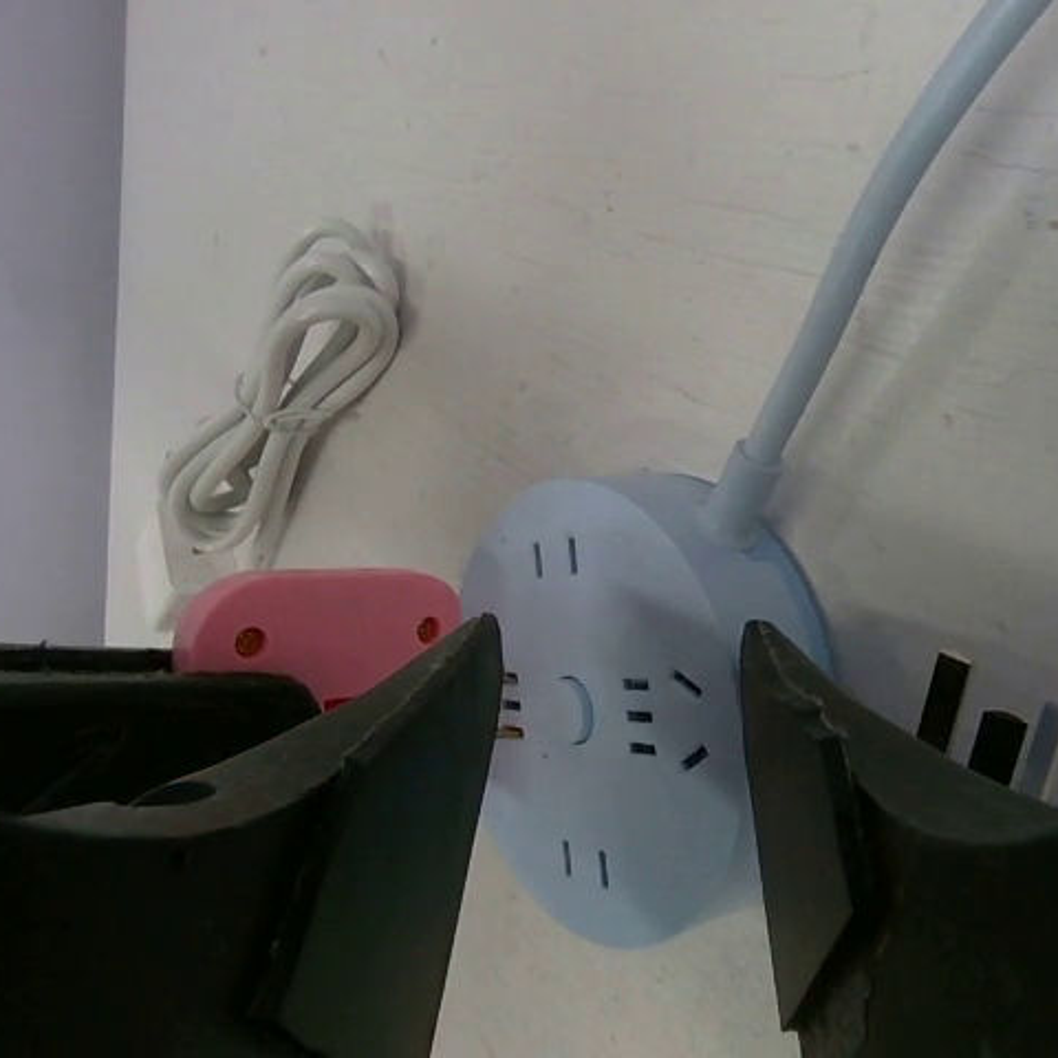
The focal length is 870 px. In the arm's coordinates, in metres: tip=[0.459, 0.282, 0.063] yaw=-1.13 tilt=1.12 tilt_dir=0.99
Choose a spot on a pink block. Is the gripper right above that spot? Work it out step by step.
Pink block: pixel (336, 629)
Going straight down, the gripper lands at: (686, 631)
Gap right in the picture ~ -0.054 m
Gap up in the picture ~ -0.002 m
Picture right, in the arm's axes = (cos(yaw), sin(yaw)) = (cos(-1.13), sin(-1.13)) = (0.427, -0.904)
Picture up, in the arm's axes = (-sin(yaw), cos(yaw)) = (0.904, 0.427)
Move = gap right * picture right + gap up * picture up = -0.054 * (0.427, -0.904) + (-0.002) * (0.904, 0.427) = (-0.025, 0.048) m
New position = tip + move = (0.459, 0.282) + (-0.025, 0.048) = (0.434, 0.330) m
Length of the move = sqrt((-0.025)**2 + 0.048**2) = 0.054 m
Lined up (within 0.02 m)? 0.054 >= 0.02, so no
